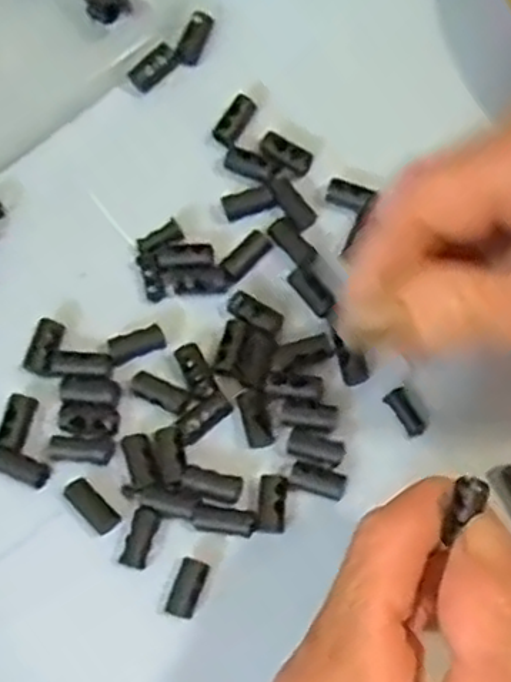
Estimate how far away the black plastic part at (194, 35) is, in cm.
31.5
